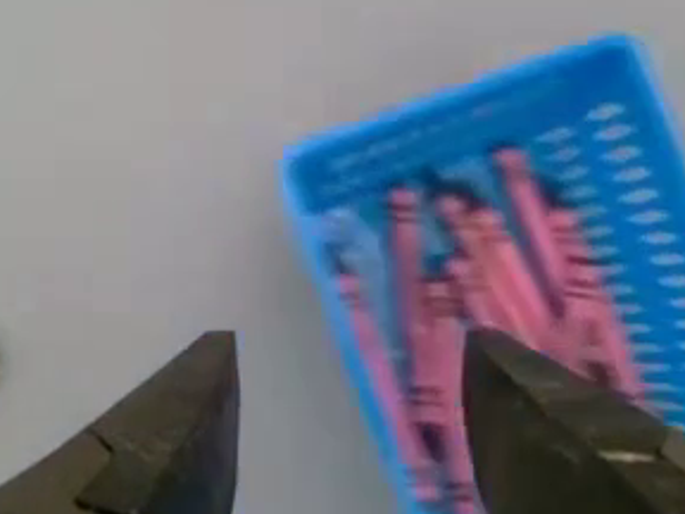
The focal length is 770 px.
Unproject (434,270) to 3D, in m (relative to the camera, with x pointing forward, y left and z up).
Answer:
(0.266, -0.030, -0.004)

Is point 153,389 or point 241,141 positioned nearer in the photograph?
point 153,389

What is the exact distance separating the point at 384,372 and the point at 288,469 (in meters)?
0.045

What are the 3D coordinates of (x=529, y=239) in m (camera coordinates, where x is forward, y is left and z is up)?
(0.272, -0.063, 0.006)

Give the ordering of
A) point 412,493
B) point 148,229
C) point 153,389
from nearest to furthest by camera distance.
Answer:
point 153,389, point 412,493, point 148,229

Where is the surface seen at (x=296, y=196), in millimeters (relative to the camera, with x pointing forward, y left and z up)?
(206, 13, 16)

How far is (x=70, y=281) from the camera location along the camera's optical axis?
0.249 meters

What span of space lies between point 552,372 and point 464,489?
6.99 inches

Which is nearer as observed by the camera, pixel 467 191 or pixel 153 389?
pixel 153 389

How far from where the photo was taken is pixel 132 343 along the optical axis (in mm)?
251

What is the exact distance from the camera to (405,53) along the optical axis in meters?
0.277

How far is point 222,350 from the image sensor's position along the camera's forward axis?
0.311 feet

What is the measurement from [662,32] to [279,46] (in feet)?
0.470

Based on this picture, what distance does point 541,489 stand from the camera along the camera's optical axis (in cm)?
8.6

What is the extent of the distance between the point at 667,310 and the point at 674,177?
0.046 meters

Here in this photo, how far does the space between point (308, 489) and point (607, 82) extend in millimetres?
159

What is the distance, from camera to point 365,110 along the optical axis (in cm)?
27.2

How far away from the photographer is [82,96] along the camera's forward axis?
254 mm

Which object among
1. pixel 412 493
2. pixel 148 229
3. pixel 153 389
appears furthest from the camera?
pixel 148 229

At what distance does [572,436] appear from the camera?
7.9 centimetres

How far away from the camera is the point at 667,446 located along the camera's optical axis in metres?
0.075

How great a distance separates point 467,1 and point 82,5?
5.36 inches
